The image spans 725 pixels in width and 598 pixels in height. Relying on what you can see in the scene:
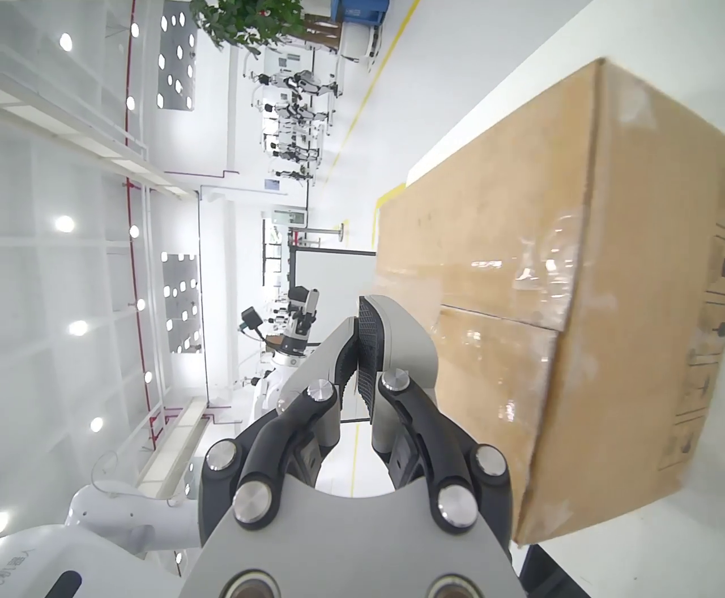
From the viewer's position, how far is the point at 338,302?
101.4 centimetres

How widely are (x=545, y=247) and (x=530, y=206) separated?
0.03 meters

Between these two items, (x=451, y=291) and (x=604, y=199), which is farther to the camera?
(x=451, y=291)

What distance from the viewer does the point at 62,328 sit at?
3.75 metres

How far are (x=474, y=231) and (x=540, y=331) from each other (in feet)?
0.28

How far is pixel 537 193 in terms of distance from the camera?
0.466 feet

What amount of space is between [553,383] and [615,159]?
109 mm

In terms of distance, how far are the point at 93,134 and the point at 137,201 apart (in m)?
1.61

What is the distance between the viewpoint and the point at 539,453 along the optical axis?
138mm

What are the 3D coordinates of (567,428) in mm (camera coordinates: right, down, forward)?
(109, 62, 137)

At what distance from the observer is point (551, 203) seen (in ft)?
0.44

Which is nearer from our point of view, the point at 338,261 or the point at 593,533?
the point at 593,533

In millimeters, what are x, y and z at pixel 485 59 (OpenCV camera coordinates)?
(640, -1210, 1226)

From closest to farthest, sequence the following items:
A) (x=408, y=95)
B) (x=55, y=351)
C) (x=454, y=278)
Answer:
(x=454, y=278)
(x=408, y=95)
(x=55, y=351)

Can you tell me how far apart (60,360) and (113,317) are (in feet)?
3.67

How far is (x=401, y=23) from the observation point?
2180 mm

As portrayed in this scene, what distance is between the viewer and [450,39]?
59.27 inches

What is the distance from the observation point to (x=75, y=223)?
3.95 metres

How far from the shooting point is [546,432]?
136 mm

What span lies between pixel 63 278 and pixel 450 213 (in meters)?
5.59

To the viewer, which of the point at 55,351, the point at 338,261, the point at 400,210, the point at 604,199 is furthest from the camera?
the point at 55,351

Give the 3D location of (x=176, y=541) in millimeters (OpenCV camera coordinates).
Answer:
(-307, 403, 462)

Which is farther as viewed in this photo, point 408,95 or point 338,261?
point 408,95
